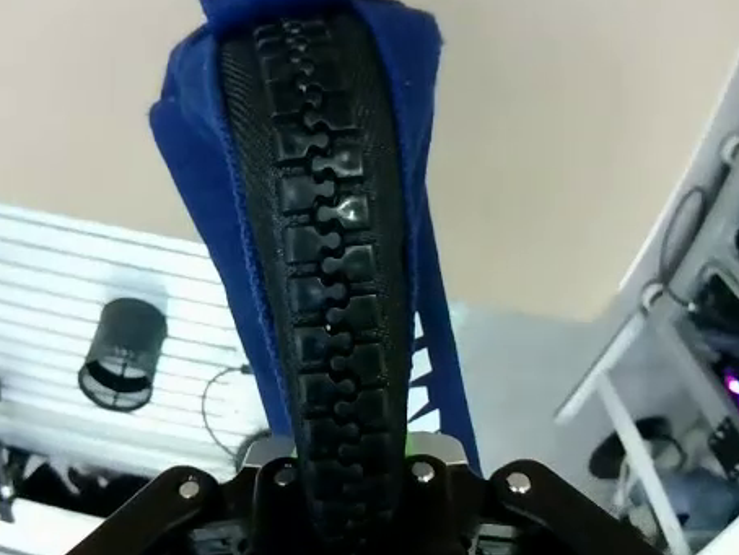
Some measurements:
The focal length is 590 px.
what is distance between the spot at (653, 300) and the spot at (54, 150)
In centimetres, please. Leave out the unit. 151.2
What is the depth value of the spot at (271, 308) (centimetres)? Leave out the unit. 8.9
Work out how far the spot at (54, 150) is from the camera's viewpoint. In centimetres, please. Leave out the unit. 36.7
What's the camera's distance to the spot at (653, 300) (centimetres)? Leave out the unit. 149.5
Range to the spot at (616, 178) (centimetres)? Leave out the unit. 43.5
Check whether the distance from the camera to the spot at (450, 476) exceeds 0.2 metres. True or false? False.
